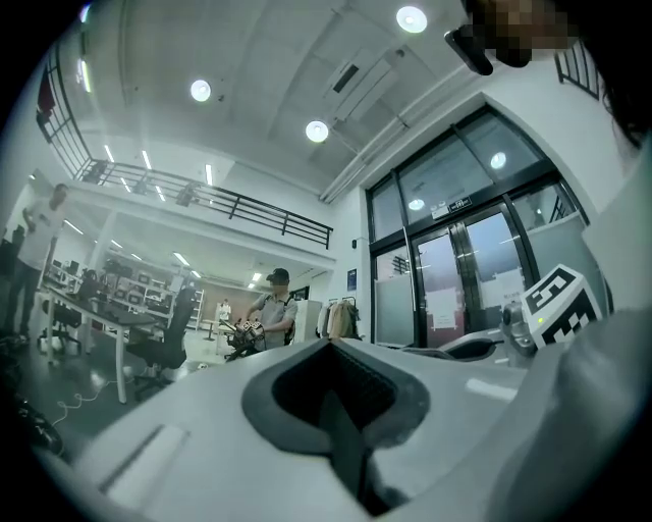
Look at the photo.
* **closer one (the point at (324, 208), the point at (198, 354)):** the point at (198, 354)
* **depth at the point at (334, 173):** 4.51 meters
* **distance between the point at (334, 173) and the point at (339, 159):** 0.59 meters
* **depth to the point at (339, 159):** 3.96 meters
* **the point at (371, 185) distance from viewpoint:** 3.60 meters
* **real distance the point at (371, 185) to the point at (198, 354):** 5.92 meters
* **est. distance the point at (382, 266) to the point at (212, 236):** 3.38 meters
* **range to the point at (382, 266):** 2.94 meters
